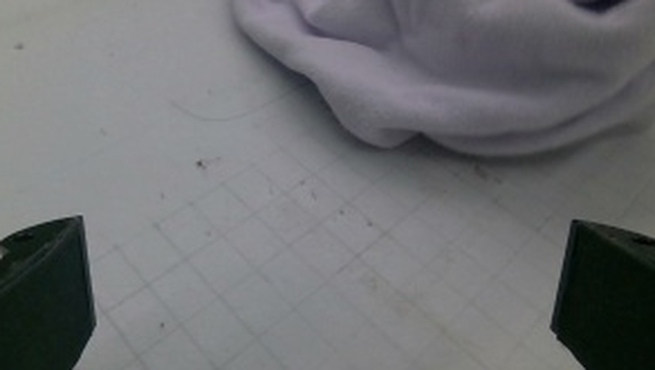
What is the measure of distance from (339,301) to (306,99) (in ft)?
0.435

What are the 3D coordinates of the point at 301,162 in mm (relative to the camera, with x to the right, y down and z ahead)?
(-14, -11, 253)

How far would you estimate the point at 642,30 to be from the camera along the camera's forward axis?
228mm

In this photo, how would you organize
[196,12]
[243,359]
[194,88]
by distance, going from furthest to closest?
1. [196,12]
2. [194,88]
3. [243,359]

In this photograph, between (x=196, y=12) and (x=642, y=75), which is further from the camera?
(x=196, y=12)

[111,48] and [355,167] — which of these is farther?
[111,48]

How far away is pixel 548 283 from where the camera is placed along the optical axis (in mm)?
224

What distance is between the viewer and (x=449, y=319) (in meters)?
0.204

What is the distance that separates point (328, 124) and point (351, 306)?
0.370 feet

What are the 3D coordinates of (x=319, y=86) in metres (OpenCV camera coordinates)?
(-0.005, -0.055, 0.276)

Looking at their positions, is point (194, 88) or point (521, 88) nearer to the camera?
point (521, 88)

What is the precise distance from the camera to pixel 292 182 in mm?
242

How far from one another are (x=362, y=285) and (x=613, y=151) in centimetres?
18.1

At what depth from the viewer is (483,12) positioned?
0.808 ft

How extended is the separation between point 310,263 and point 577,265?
0.128 meters

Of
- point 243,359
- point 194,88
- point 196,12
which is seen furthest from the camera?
point 196,12

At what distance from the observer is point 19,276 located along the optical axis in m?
0.066

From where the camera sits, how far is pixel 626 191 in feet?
0.897

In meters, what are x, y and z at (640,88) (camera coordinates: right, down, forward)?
(0.149, -0.046, 0.253)

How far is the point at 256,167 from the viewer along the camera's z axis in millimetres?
246

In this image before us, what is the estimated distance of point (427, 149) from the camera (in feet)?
0.898

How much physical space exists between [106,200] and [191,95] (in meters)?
0.087

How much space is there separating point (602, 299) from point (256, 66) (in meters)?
0.251
